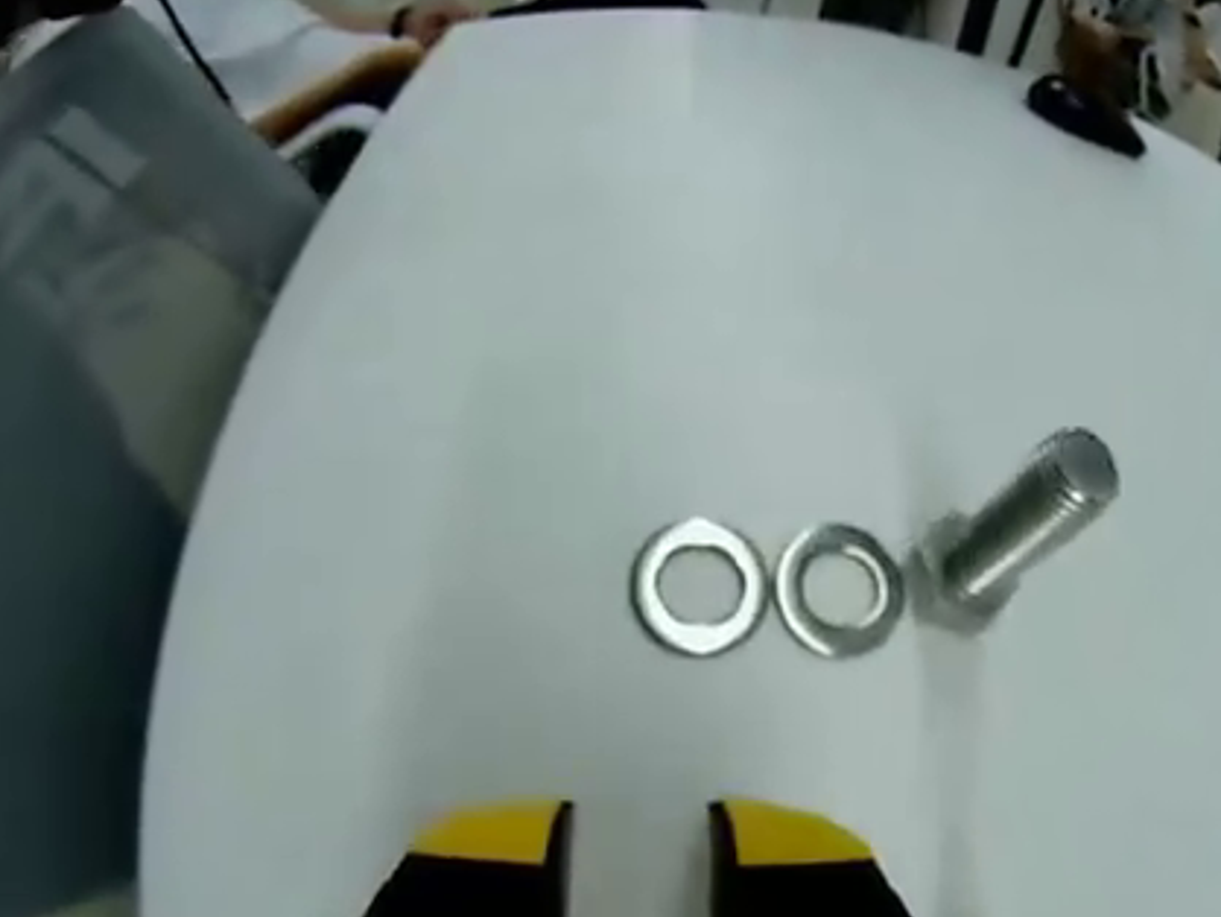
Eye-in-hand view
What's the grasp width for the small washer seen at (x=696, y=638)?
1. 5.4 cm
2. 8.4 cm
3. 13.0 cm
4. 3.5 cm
4
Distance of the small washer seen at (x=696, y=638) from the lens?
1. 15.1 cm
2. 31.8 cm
1
